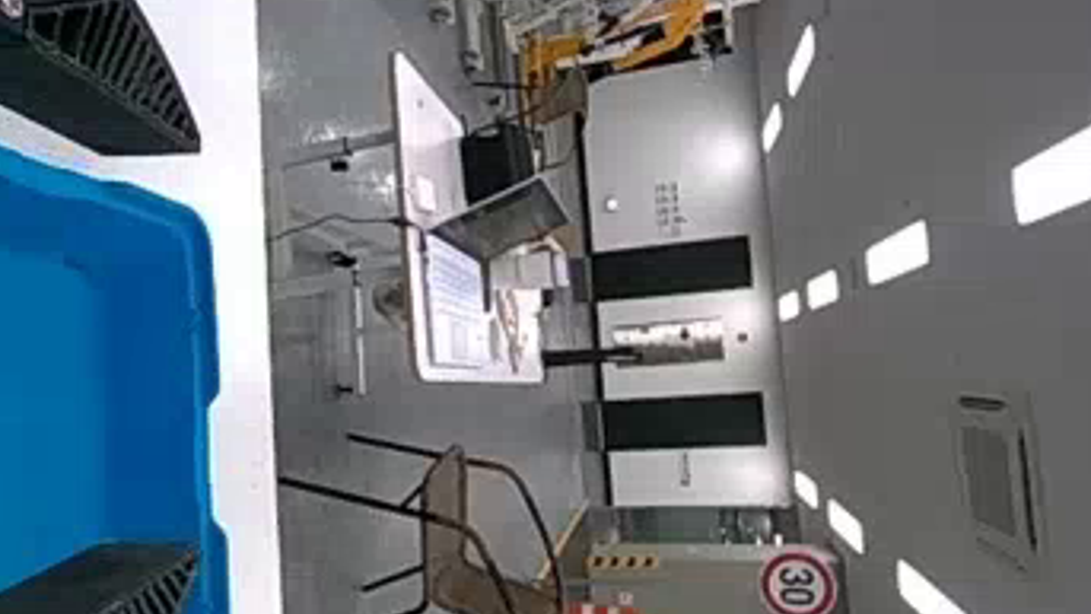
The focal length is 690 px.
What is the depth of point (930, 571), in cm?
455.0
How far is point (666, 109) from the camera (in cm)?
823.3
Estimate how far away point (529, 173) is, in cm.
157.0
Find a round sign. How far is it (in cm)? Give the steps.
Pixel: (799, 590)
Endpoints: (761, 588), (834, 588)
Span in pixels = 834 - 761 = 73 px
Real span: about 44.6 cm
Distance from the camera = focal length * real span / span in pixels = 690 * 44.6 / 73 = 421.6 cm
